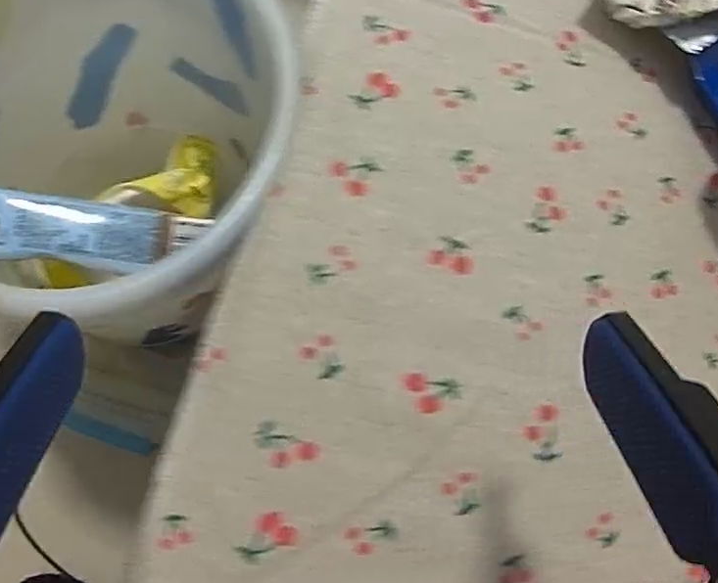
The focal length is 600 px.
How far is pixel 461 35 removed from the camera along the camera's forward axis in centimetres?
22.4

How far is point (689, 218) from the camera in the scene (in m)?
0.216

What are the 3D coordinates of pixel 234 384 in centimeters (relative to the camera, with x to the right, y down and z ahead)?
(-3.7, 2.9, 18.1)

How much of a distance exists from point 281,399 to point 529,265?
9.4cm

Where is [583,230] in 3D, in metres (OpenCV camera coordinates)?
(0.082, -0.020, 0.208)

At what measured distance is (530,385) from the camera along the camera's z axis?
19.2 cm

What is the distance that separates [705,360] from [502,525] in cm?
9.8

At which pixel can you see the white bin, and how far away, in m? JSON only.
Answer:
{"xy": [83, 123], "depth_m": 0.357}

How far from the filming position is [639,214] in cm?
21.3

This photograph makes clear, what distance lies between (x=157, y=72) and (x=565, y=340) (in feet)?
0.903

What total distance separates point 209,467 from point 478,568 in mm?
88

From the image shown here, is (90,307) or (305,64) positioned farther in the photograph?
(305,64)

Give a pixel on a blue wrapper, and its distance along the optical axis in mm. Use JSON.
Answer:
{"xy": [64, 231], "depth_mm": 256}

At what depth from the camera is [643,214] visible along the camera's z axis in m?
0.213

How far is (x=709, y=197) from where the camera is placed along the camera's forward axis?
220mm

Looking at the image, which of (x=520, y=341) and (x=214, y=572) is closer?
(x=214, y=572)

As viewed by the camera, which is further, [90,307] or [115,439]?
[115,439]

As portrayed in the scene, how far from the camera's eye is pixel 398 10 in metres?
0.223

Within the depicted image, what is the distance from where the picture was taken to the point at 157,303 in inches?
7.72
